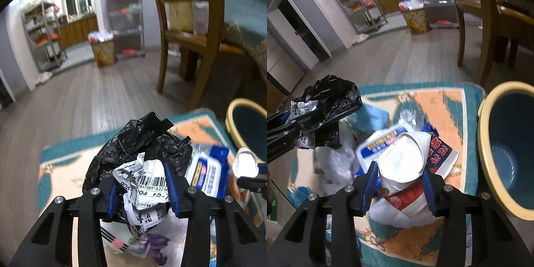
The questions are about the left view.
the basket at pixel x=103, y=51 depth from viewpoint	1.00 meters.
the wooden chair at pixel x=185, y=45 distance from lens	0.38 meters.
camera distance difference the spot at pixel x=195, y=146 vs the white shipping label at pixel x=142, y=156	0.10 meters.
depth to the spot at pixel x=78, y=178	0.25 meters.
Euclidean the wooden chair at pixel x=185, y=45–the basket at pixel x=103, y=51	0.90 meters.
